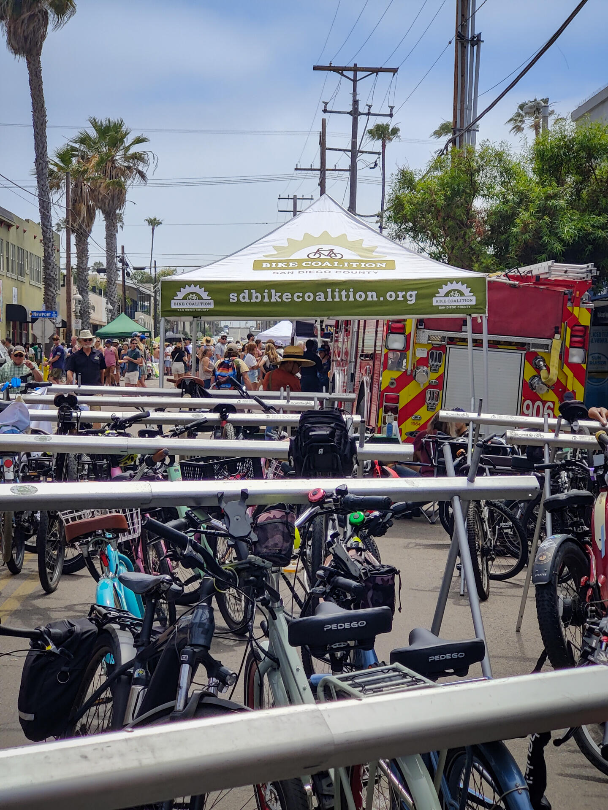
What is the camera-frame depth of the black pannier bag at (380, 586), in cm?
348.6
